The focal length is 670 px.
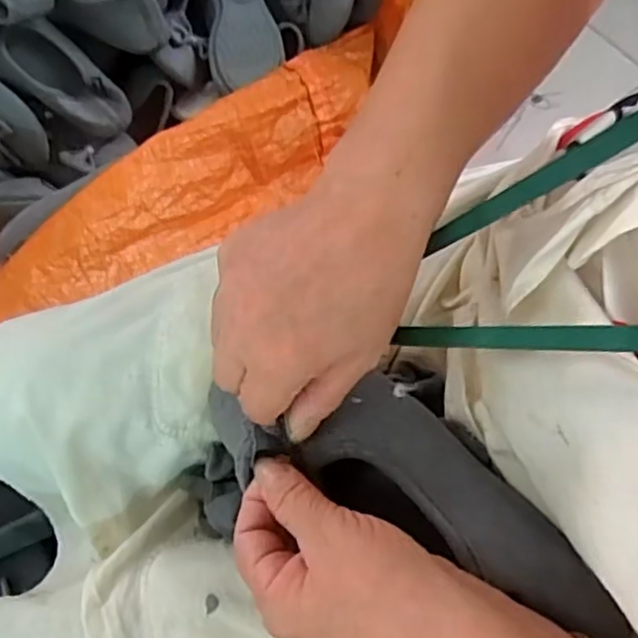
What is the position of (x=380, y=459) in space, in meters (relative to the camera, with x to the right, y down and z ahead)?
(0.031, 0.071, 0.345)

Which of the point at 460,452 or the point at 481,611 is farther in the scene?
the point at 460,452

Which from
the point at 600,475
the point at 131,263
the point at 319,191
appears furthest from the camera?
the point at 131,263

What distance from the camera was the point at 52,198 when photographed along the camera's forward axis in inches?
30.59

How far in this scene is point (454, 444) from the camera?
1.191 ft

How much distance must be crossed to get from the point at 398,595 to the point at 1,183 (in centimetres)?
74.0

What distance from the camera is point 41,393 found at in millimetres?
397

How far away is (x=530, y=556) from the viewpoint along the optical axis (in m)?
0.325

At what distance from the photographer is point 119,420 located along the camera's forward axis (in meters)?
0.399

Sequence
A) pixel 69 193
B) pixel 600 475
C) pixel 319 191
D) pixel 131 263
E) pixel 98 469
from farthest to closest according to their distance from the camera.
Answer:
pixel 69 193, pixel 131 263, pixel 98 469, pixel 319 191, pixel 600 475

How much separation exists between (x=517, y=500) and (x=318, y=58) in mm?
692

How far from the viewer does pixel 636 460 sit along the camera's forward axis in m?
0.254

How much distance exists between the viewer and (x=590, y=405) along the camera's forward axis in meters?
0.277

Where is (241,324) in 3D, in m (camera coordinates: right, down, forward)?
(-0.034, 0.002, 0.295)

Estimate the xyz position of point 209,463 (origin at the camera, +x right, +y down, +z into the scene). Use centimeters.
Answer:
(-7.2, 9.4, 43.5)

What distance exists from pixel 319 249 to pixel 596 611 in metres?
0.207

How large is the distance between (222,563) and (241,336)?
16.6cm

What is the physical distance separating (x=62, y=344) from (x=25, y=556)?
0.330 meters

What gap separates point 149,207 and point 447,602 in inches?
21.90

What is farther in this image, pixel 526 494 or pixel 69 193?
pixel 69 193

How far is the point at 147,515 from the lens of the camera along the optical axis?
451 mm

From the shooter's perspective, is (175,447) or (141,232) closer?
(175,447)

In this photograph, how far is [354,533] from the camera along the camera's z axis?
0.292 m
